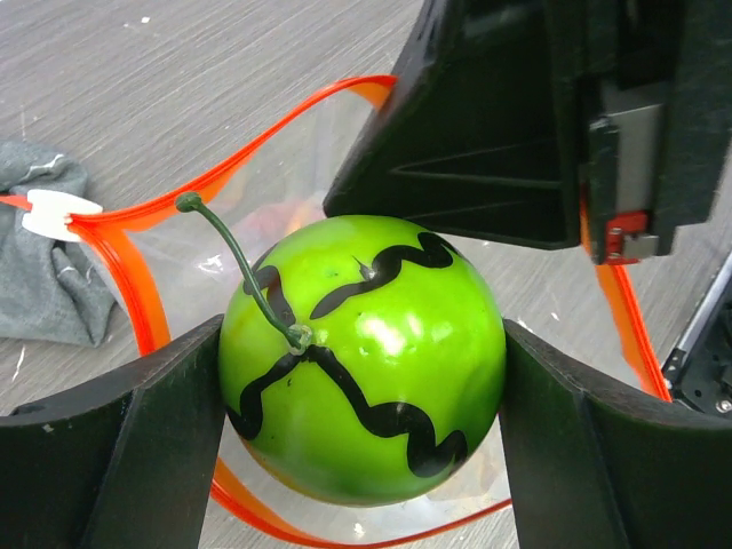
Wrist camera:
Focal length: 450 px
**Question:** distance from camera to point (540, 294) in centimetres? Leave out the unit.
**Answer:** 39.3

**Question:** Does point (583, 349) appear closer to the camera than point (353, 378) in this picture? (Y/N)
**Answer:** N.

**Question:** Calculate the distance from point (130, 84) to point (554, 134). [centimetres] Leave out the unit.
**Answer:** 44.4

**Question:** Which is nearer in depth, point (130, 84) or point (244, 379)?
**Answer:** point (244, 379)

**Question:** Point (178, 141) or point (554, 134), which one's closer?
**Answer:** point (554, 134)

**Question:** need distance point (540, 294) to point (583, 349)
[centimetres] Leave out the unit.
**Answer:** 5.8

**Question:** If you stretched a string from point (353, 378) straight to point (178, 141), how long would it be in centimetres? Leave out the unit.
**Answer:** 38.0

